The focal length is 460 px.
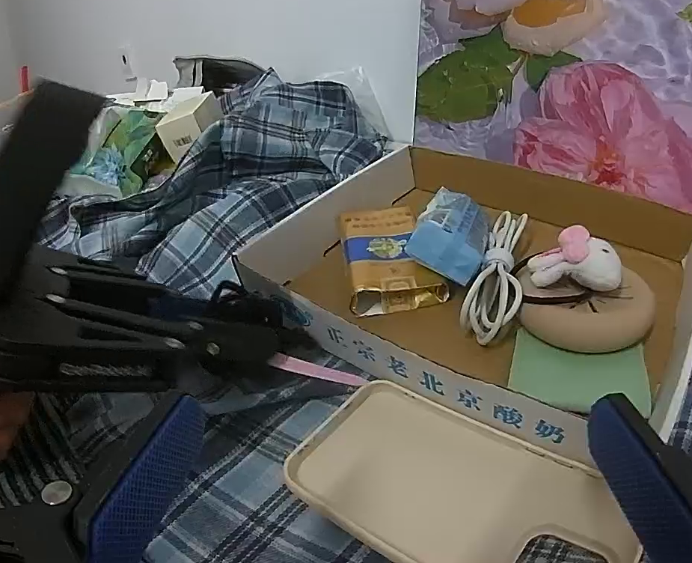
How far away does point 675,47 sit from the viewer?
0.229 meters

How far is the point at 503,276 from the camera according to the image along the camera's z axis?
0.232 meters

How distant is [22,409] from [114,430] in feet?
0.205

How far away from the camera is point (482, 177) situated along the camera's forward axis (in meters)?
0.324

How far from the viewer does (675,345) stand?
0.188m

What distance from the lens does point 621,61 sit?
26.3 cm

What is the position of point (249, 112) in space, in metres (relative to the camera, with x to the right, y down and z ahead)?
(-0.099, -0.166, 0.430)

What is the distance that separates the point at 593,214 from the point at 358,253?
162mm

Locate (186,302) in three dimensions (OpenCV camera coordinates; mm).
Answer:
(-79, 11, 219)

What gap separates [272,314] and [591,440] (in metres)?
0.164

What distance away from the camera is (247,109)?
0.430m

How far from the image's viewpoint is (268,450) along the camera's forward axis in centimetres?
20.5

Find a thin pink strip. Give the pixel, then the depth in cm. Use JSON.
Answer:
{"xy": [319, 369], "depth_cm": 22.8}

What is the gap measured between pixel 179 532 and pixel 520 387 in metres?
0.166

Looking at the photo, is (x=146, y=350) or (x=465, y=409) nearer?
(x=146, y=350)

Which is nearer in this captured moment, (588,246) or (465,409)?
(465,409)

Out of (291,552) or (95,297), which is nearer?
(291,552)

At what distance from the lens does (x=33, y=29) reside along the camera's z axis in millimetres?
1429

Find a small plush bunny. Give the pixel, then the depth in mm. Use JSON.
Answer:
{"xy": [577, 264], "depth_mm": 209}

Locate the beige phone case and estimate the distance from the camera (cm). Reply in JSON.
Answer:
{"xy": [454, 511], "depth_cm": 16.2}
